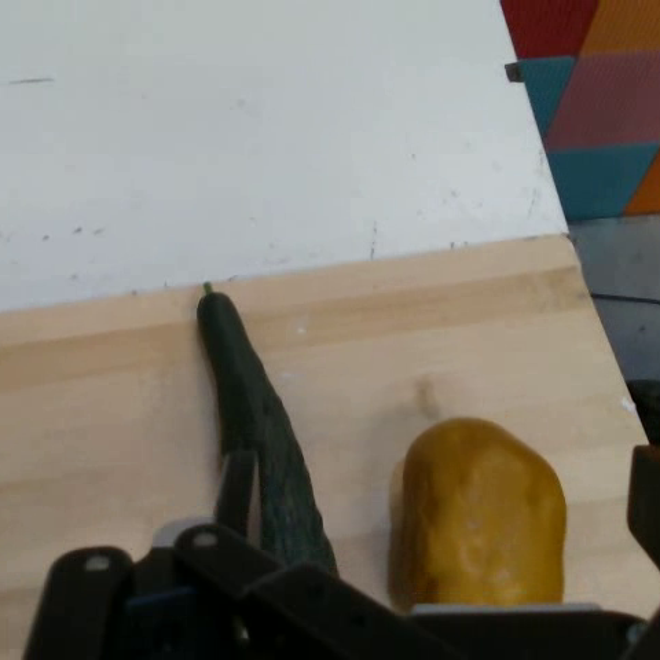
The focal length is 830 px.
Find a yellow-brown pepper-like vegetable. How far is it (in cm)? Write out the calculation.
Location: (484, 502)
Opposite edges: (405, 510), (566, 514)
Span in pixels = sqrt((566 - 405)^2 + (514 - 510)^2) = 161 px
True span: about 6.0 cm
Distance from the camera = focal length * true span / span in pixels = 830 * 6.0 / 161 = 30.9 cm
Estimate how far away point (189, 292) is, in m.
0.418
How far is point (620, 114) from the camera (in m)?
0.925
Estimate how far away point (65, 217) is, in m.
0.448
